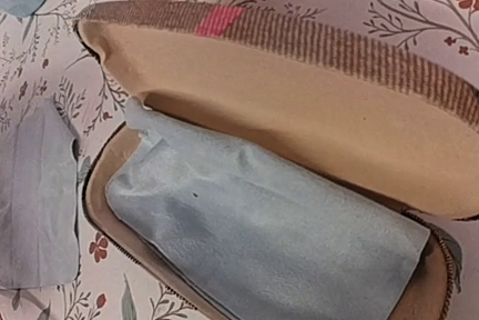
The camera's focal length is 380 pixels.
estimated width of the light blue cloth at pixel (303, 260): 5.7 cm
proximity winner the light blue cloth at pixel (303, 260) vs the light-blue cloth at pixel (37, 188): the light blue cloth
